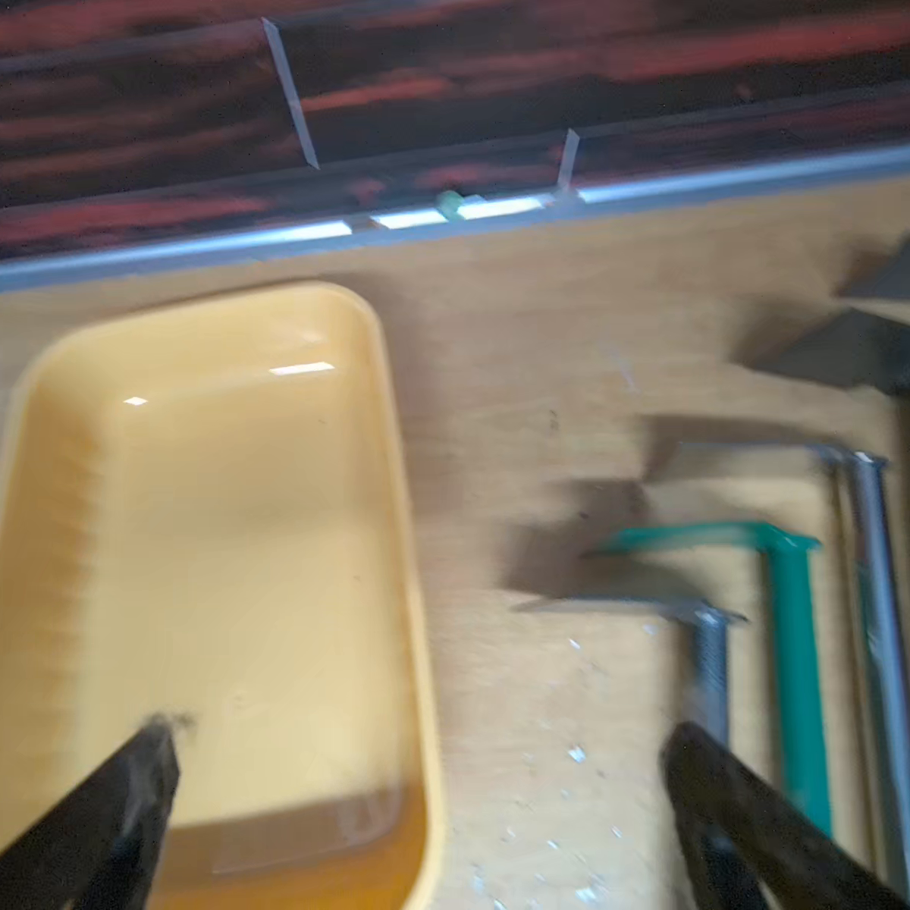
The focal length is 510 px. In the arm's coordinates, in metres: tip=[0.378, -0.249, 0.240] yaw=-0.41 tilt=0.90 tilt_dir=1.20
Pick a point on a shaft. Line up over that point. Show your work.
Shaft: pixel (889, 703)
Spot straight below the gripper: (427, 725)
Gap right in the picture ≈ 0.242 m
Gap up in the picture ≈ 0.008 m
Picture right, in the arm's axes = (cos(yaw), sin(yaw)) = (cos(-0.41), sin(-0.41)) = (0.917, -0.399)
Picture up, in the arm's axes = (-sin(yaw), cos(yaw)) = (0.399, 0.917)
Move = gap right * picture right + gap up * picture up = 0.242 * (0.917, -0.399) + 0.008 * (0.399, 0.917) = (0.225, -0.089) m
Goal = tip + move = (0.378, -0.249) + (0.225, -0.089) = (0.603, -0.338) m
Length of the move = sqrt(0.225^2 + (-0.089)^2) = 0.242 m
Lined up before moving (within 0.02 m)? 0.242 >= 0.02, so no
